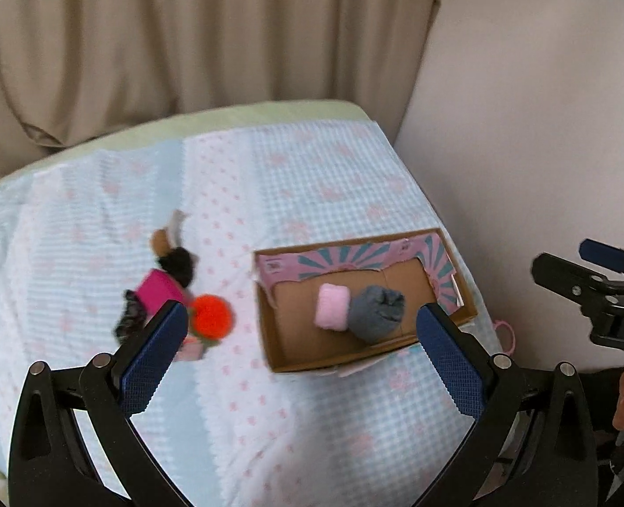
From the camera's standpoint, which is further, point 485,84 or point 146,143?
point 146,143

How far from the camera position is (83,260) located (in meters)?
0.419

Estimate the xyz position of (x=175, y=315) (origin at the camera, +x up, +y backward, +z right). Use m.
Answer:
(-0.025, -0.096, -0.053)

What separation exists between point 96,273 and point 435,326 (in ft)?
1.858

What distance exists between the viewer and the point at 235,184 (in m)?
0.548

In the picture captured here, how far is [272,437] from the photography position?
12.71 inches

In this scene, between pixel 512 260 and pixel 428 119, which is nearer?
pixel 512 260

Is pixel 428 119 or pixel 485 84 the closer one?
pixel 485 84

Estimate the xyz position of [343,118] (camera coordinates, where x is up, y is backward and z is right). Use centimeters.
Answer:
(39.3, -72.2, 9.5)

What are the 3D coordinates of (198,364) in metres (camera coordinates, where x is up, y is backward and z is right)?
(-0.172, -0.365, -0.170)

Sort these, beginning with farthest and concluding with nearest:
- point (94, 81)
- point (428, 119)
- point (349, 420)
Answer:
point (428, 119) → point (94, 81) → point (349, 420)

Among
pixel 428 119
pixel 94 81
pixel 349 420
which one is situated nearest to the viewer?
pixel 349 420

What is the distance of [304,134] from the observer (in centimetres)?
65.3

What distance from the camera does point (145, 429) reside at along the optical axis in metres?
0.294

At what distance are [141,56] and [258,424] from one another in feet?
2.787

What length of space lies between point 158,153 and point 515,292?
97.2 centimetres

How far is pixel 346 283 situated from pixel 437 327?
1.124 ft

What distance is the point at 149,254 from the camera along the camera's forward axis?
0.448 m

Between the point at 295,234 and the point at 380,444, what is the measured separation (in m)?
0.391

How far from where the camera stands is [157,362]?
8.0 centimetres

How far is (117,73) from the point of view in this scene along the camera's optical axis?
45.5 cm

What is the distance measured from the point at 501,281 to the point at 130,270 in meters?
0.841

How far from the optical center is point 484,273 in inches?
24.93
